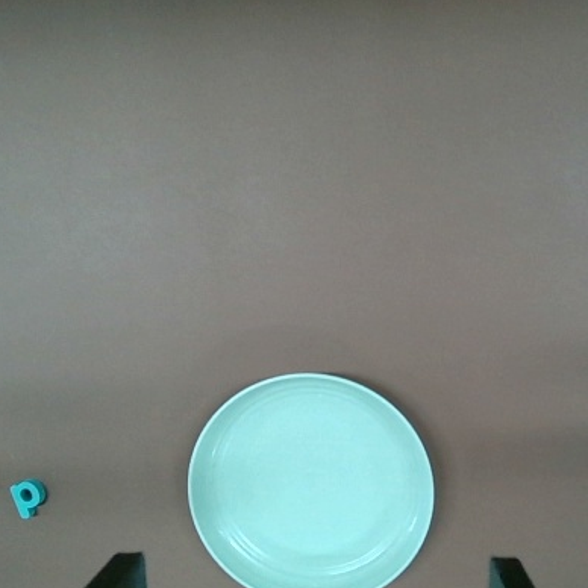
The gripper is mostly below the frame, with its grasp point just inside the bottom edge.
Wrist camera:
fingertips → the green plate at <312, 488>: 33 cm
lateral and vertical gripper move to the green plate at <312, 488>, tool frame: left: 3 cm, down: 9 cm
